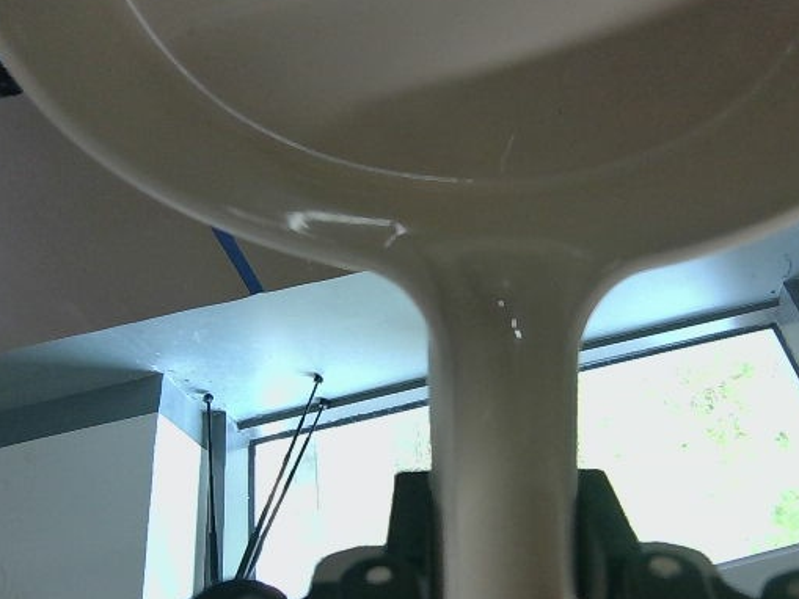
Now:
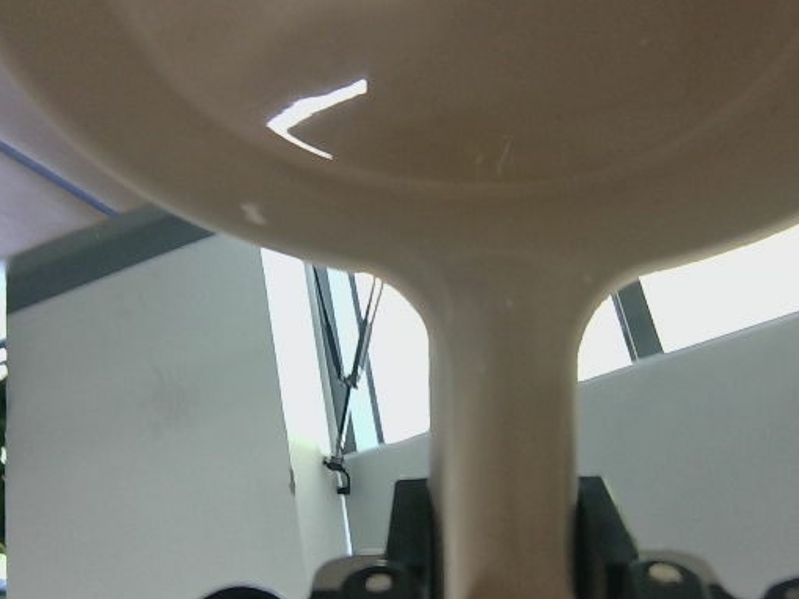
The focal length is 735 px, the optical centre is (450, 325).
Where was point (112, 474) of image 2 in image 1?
out of view
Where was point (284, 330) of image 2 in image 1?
[162, 533]
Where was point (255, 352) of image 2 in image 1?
[121, 556]
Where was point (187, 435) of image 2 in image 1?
out of view
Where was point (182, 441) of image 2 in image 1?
out of view
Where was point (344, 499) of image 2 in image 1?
out of view
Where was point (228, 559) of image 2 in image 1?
out of view
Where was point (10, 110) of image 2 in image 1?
out of view
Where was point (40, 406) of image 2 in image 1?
out of view
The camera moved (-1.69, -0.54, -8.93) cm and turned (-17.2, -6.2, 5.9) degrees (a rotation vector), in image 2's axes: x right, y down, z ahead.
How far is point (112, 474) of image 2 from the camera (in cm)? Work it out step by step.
In image 1: out of view, so can't triangulate
Depth by eye ~ 200.0 cm
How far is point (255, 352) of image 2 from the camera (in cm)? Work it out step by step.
In image 1: (121, 556)
Lens distortion: small
Corrected for the turn = (121, 556) rotated by (17.2, 6.2, -5.9) degrees = (239, 350)
Disparity in x = 239 - 255 = -16 px
Pixels from centre = 239 - 450 = -211 px
Depth = (focal length * move right - pixels from centre * move ahead) / disparity = (735 * (-1.69) - (-211) * (-8.93)) / (-16) = (-1242.15 - 1884.23) / (-16) = -3126.38 / (-16) = 195.4 cm
